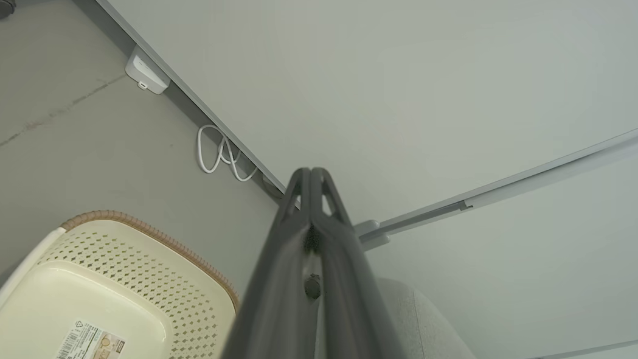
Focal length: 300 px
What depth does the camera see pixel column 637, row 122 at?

0.636 meters

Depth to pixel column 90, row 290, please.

0.441 meters

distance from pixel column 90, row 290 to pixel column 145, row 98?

0.419 meters

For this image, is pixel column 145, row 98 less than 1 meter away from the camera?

yep

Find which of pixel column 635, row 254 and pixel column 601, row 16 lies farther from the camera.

pixel column 635, row 254

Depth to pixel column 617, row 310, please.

1.086 meters

